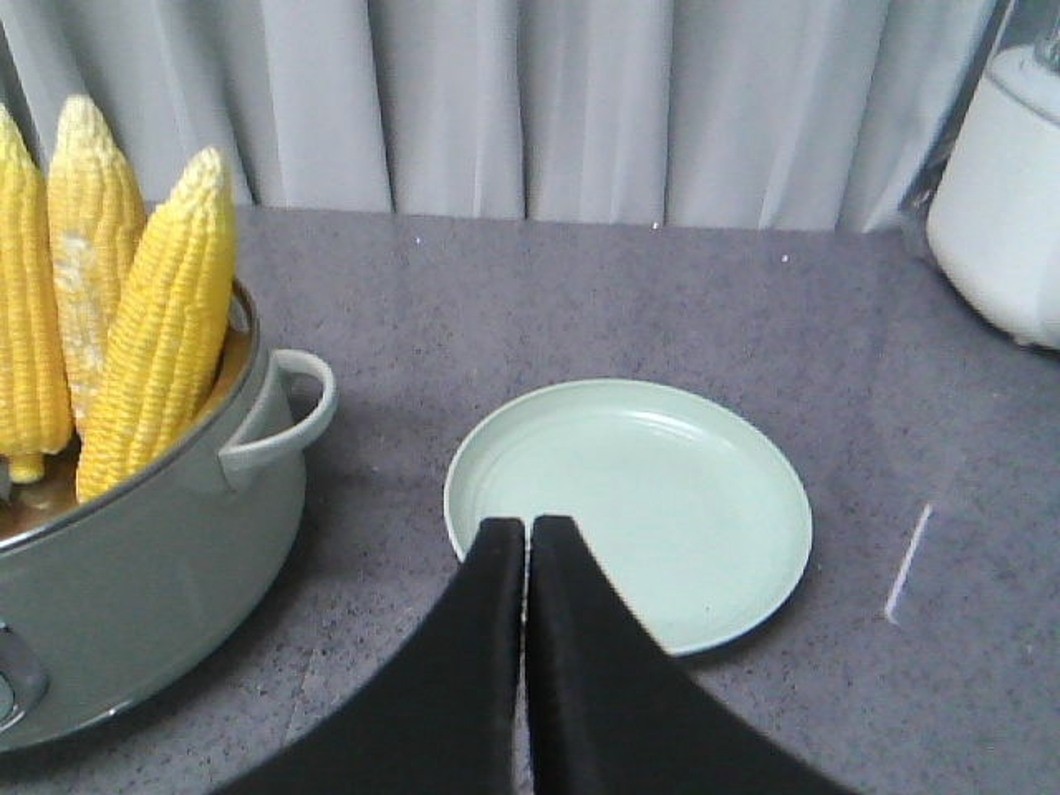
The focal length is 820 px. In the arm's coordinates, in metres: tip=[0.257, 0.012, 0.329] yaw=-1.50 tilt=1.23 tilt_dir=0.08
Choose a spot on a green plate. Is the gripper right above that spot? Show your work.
Green plate: pixel (664, 496)
Where the gripper would land: below the image
Error right in the image ≈ 0.075 m
Error up in the image ≈ 0.242 m
Image right, in the arm's axes = (cos(yaw), sin(yaw)) = (cos(-1.50), sin(-1.50)) = (0.071, -0.997)
Image up, in the arm's axes = (-sin(yaw), cos(yaw)) = (0.997, 0.071)
Move = error right × image right + error up × image up = 0.075 × (0.071, -0.997) + 0.242 × (0.997, 0.071) = (0.247, -0.058) m
New position = tip + move = (0.257, 0.012) + (0.247, -0.058) = (0.504, -0.046) m
Distance to move = √(0.247² + (-0.058)²) = 0.254 m
Lined up (within 0.02 m)? 0.254 ≥ 0.02, so no
